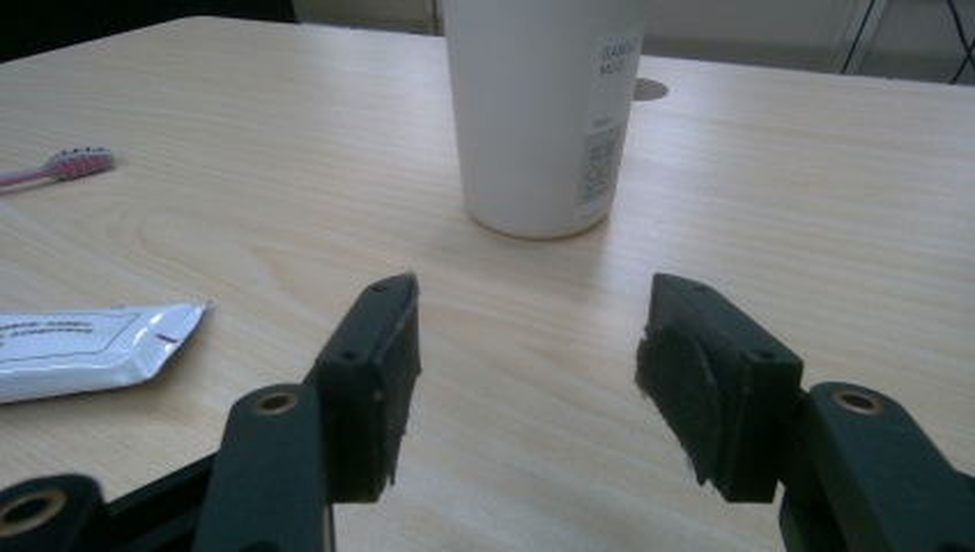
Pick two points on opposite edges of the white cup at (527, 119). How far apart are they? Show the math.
Actual span ≈ 6.5 cm
Edges: (456, 119), (626, 119)
Span in the image = 626 − 456 = 170 px
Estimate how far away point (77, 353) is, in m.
0.150
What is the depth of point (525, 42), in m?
0.160
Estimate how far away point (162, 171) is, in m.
0.278
